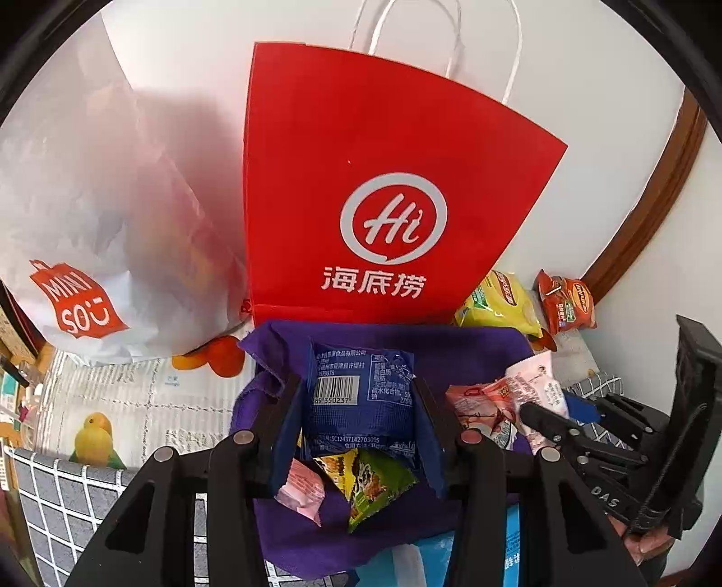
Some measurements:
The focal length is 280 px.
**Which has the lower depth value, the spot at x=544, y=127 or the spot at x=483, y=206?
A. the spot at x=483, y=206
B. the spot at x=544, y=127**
A.

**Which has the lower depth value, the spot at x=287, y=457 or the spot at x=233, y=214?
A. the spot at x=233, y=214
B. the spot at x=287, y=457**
B.

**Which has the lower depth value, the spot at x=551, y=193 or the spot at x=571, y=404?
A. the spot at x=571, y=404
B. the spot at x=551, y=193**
A.

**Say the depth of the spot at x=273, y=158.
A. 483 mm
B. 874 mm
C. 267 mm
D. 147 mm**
D.

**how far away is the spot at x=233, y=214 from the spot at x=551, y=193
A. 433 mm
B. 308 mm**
A.

